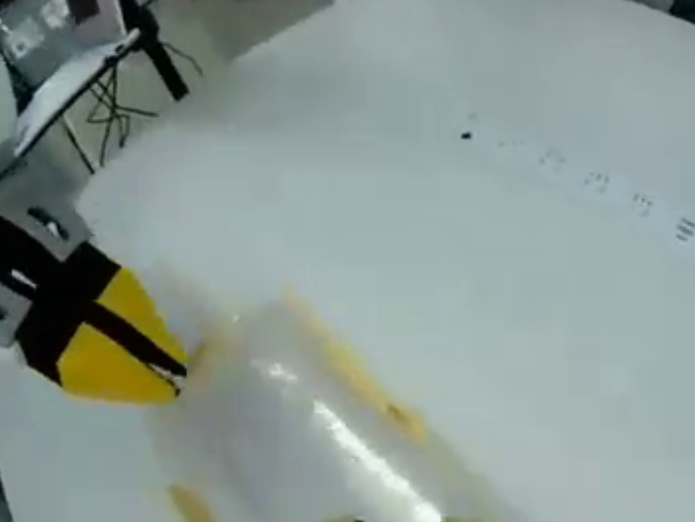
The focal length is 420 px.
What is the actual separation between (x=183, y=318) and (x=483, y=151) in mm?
300

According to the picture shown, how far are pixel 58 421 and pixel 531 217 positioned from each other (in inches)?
18.20

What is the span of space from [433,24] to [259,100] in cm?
29.0

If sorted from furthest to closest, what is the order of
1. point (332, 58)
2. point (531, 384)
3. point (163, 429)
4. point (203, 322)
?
point (332, 58)
point (203, 322)
point (163, 429)
point (531, 384)

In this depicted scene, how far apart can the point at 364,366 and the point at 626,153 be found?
0.306m

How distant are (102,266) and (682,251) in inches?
14.66

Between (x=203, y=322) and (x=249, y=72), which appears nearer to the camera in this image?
(x=203, y=322)

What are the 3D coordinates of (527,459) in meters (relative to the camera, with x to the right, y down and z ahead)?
(0.101, 0.110, 0.202)

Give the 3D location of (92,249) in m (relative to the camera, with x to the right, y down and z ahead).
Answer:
(-0.115, -0.010, 0.166)

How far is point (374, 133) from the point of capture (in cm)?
41.7

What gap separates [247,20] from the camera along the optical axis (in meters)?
3.764

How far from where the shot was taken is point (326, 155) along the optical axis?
41.4 centimetres

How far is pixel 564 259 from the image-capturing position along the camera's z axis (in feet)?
0.896

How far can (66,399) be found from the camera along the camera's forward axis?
0.330 m

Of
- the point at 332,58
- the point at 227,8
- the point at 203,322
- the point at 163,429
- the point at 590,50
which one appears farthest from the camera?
the point at 227,8

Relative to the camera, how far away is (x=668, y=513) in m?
0.153

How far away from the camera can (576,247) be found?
0.906 feet

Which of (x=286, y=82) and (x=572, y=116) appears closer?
(x=572, y=116)

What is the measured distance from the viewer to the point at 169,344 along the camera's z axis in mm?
161

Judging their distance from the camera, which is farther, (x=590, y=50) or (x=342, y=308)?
(x=590, y=50)

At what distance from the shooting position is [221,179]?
17.55 inches

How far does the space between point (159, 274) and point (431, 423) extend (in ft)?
0.954

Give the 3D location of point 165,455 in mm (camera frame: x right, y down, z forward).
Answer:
(-138, 135, 265)
